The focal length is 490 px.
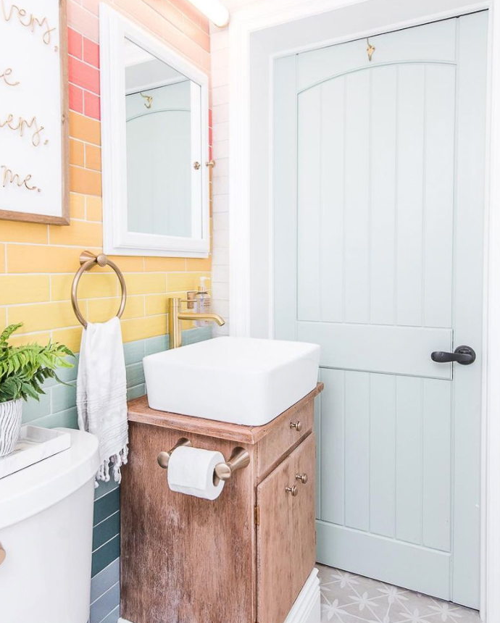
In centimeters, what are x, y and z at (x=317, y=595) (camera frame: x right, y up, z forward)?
(21, -91, 166)

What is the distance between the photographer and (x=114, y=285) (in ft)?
4.55

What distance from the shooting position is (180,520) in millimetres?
1308

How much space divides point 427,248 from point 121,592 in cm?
147

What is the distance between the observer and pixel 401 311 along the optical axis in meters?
1.82

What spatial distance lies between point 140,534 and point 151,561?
0.24ft

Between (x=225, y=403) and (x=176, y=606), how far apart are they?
579 mm

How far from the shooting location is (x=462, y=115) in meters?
1.67

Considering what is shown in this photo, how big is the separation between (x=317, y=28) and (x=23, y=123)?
1180 millimetres

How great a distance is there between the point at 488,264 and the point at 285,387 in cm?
72

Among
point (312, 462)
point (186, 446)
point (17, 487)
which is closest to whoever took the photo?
point (17, 487)

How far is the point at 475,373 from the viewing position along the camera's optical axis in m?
1.74

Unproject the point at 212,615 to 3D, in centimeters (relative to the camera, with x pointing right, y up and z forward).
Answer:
(-10, -76, 129)

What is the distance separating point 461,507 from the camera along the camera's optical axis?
1778 millimetres

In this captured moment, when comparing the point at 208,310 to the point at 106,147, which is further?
the point at 208,310

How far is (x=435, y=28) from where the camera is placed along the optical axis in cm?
167

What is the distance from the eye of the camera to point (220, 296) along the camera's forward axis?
74.1 inches

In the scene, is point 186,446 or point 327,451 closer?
point 186,446

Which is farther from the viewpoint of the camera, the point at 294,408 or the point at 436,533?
the point at 436,533

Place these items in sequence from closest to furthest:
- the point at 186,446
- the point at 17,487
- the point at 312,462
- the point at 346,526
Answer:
the point at 17,487, the point at 186,446, the point at 312,462, the point at 346,526

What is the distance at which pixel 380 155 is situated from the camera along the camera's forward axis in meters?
1.79

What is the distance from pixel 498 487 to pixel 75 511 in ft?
3.86

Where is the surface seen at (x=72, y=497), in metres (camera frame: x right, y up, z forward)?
(-0.35, -0.36, 0.97)
